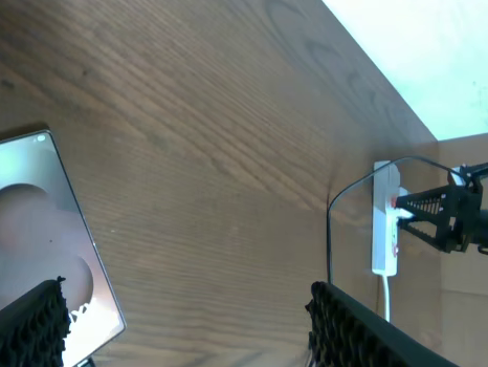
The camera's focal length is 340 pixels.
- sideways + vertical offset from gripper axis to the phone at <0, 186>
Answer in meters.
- left: 0.124 meters and down: 0.025 meters
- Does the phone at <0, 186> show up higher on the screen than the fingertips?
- yes
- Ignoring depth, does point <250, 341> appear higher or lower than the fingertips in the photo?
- lower
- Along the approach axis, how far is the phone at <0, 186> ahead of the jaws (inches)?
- 4.7 inches
